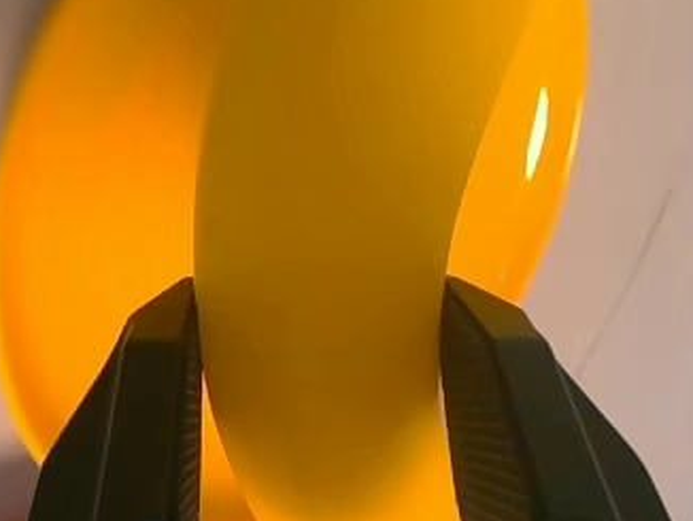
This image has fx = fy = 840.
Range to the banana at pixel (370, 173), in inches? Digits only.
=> 4.3
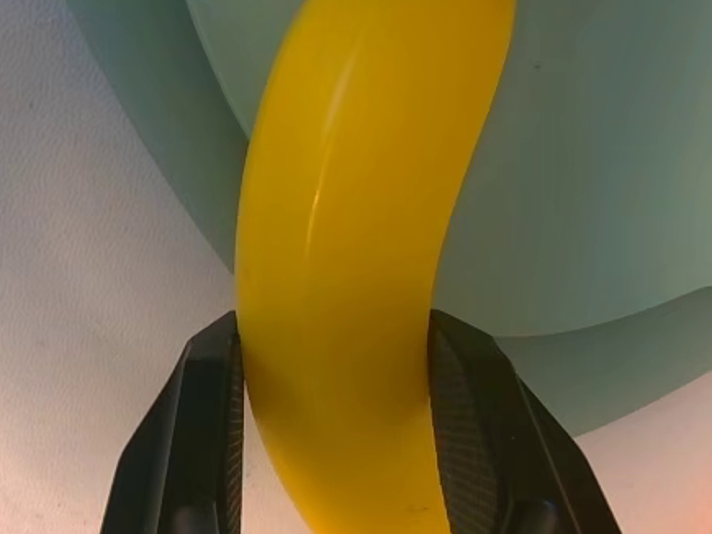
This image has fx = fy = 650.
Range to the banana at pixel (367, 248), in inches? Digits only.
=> 4.3
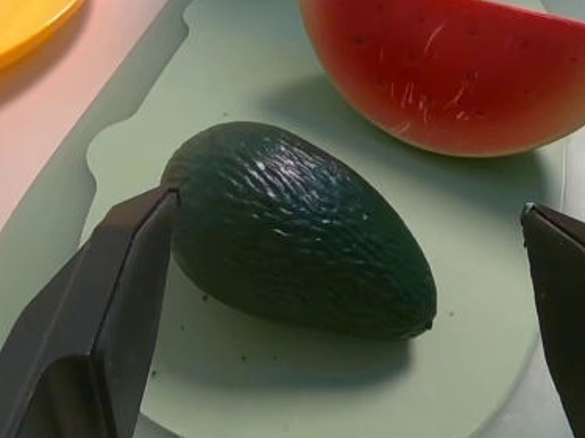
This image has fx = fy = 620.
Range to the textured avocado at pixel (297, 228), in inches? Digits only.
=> 6.3
